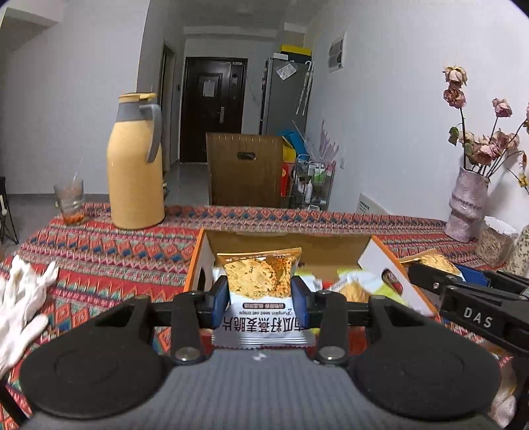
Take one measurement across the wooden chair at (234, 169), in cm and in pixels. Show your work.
Actual size ≈ 37.4 cm
Edges: (207, 168), (281, 171)
Apparent size = √((281 − 207)² + (171 − 168)²) = 74 px
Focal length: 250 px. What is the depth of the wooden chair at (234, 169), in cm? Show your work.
Distance = focal length × actual size ÷ apparent size = 250 × 37.4 ÷ 74 = 126.4 cm
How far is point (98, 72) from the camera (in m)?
1.940
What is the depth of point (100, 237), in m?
0.476
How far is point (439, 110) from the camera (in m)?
0.841
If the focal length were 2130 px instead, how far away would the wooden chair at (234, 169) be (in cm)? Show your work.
Distance = focal length × actual size ÷ apparent size = 2130 × 37.4 ÷ 74 = 1076.5 cm
